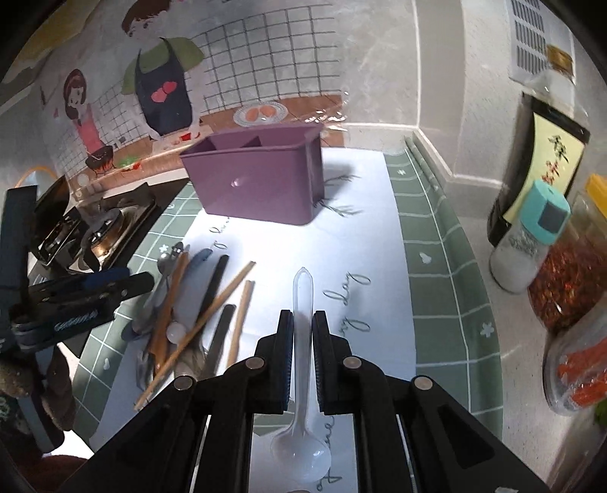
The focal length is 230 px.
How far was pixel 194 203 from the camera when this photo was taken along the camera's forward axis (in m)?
0.372

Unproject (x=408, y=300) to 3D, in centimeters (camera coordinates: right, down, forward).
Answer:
(9.9, 4.0, 20.2)

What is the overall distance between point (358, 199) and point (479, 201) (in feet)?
0.580

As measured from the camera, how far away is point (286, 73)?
0.333 metres

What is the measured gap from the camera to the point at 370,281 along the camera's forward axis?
22.4cm

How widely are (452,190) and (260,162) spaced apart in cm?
23.7

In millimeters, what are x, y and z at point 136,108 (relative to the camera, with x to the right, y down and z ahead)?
(-428, -385, 391)

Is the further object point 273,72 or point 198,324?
point 273,72

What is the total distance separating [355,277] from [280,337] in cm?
15.2

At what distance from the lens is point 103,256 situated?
1.046 ft

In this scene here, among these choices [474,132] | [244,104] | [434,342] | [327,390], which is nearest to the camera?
[327,390]

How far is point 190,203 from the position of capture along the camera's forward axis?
37.2 centimetres

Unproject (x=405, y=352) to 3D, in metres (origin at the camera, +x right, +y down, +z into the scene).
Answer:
(0.085, 0.078, 0.169)

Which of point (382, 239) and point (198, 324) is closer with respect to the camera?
point (198, 324)

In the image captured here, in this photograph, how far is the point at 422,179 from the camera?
311 millimetres

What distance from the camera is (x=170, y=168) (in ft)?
1.700

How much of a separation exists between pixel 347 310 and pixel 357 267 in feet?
0.168

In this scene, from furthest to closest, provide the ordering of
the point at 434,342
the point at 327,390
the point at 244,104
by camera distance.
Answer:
the point at 244,104 > the point at 434,342 > the point at 327,390

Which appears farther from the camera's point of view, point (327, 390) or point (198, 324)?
point (198, 324)

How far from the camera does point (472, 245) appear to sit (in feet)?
0.764

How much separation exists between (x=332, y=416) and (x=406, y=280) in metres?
0.146

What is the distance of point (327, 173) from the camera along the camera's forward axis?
37.2 centimetres

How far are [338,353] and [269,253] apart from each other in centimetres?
19.9
